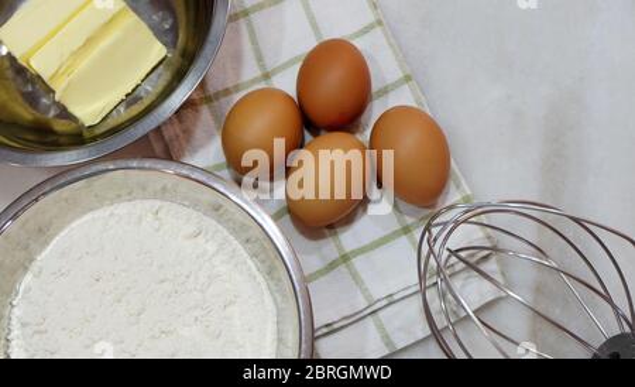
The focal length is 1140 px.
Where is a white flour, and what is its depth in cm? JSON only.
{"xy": [144, 291], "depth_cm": 60.5}
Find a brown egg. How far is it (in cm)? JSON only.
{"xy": [414, 154], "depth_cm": 62.9}
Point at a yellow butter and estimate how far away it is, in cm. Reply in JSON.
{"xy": [107, 67], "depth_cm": 66.0}
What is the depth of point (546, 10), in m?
0.707
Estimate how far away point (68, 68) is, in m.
0.657
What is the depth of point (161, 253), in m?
0.612
